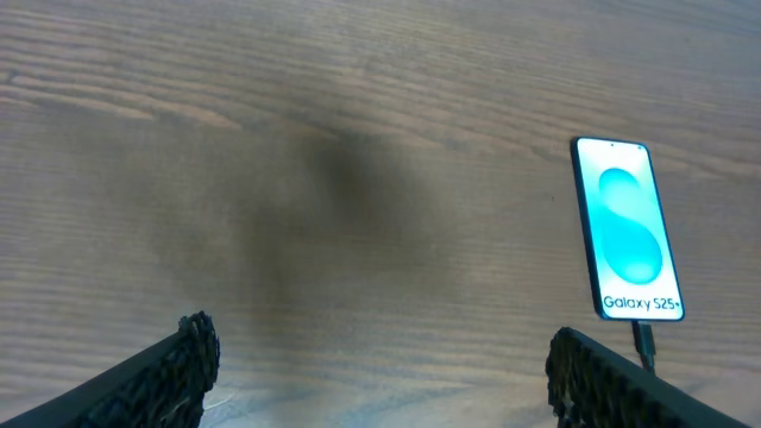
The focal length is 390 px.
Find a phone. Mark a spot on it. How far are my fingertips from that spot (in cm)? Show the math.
Where the fingertips would meet: pixel (379, 351), depth: about 9.5 cm
Phone: pixel (630, 260), depth: about 31.3 cm
Ahead = object depth - fingertip depth = 31.3 - 9.5 = 21.8 cm
Right of the fingertips: about 20.3 cm
Down from the fingertips: about 0.4 cm
Distance = sqrt(ahead^2 + right^2 + down^2) = sqrt(21.8^2 + 20.3^2 + 0.4^2) = 29.8 cm
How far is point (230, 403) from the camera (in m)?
0.236
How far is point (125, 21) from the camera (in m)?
0.303
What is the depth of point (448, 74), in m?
0.348
